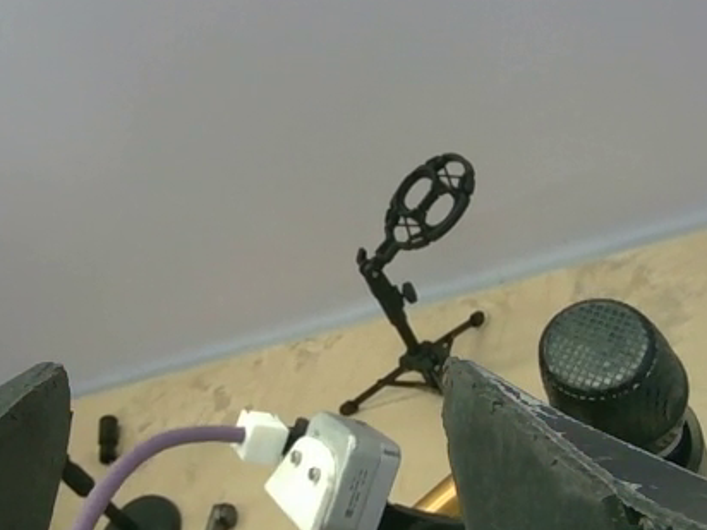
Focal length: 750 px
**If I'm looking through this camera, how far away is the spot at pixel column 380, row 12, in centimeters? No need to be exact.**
75 centimeters

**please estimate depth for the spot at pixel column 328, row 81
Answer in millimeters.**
798 millimeters

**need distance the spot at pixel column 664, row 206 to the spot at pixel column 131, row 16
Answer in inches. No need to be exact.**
24 inches

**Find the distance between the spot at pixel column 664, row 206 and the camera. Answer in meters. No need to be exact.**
0.88 meters

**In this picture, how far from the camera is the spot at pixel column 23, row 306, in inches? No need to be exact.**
41 inches

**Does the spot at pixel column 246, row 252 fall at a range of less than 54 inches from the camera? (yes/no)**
yes

